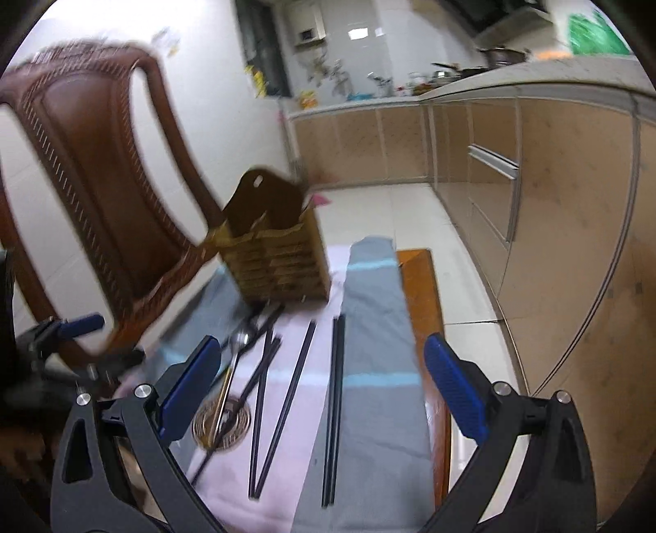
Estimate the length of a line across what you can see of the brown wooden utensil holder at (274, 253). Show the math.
Physical size ≈ 20.8 cm
Edges: (257, 167), (272, 304)
Size in the image = √((272 − 257)² + (304 − 167)²) = 138 px
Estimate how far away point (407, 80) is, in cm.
171.2
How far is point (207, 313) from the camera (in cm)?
40.7
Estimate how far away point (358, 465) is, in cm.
16.5
